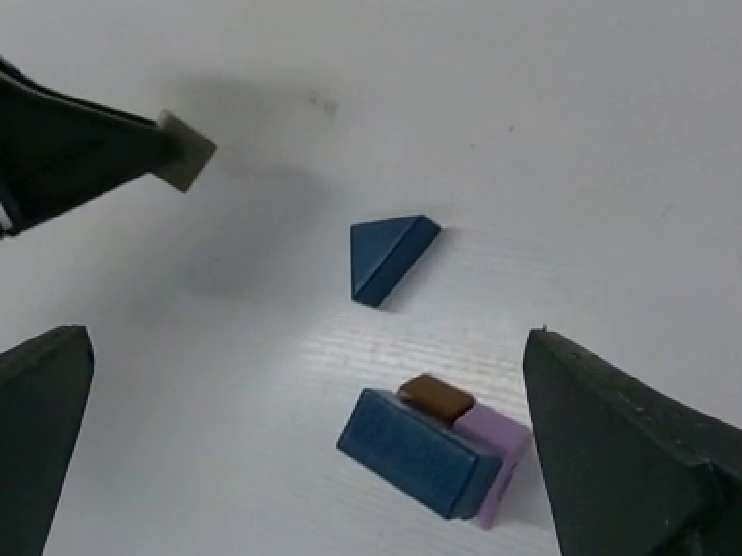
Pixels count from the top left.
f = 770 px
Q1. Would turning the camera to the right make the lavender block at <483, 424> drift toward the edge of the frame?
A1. no

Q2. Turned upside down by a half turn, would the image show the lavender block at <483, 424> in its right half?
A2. no

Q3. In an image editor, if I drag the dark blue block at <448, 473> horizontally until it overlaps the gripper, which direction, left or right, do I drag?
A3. left

